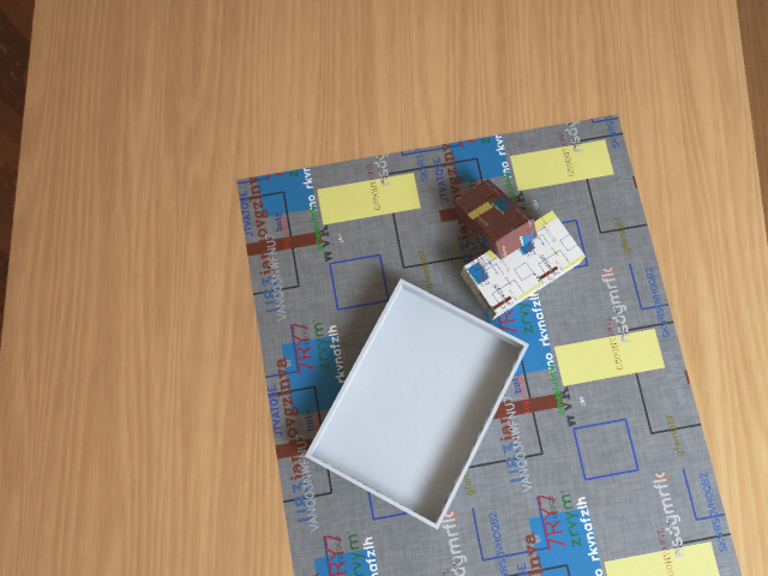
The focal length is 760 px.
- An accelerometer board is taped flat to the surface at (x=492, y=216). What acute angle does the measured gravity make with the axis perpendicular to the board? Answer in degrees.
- 32 deg
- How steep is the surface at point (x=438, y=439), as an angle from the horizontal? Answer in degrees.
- 0 deg
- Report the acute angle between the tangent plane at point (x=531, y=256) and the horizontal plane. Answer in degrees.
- 0 deg
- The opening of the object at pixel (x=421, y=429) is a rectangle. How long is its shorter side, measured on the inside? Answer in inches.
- 5.1 inches
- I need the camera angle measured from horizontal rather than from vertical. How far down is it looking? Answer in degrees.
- 77 deg
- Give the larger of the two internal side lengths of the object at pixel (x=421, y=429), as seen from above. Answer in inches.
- 7.1 inches
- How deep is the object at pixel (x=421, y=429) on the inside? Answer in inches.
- 0.8 inches
